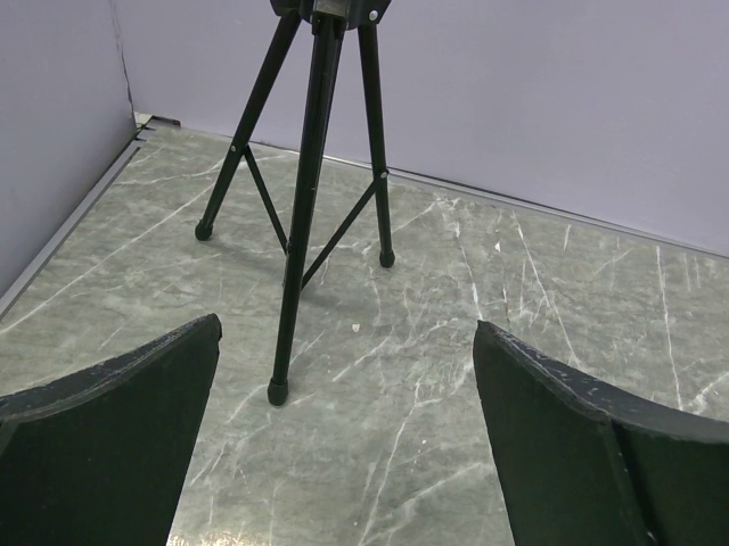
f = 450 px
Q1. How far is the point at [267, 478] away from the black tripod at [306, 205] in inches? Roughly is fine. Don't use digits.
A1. nine inches

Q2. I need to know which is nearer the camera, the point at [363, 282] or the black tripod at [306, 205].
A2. the black tripod at [306, 205]

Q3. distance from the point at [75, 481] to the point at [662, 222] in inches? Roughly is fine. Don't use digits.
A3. thirty-three inches

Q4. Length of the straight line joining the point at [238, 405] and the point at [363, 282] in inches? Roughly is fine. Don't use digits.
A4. eight inches

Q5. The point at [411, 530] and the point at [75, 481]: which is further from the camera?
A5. the point at [411, 530]

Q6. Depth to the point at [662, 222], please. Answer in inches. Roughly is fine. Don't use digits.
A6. twenty-eight inches

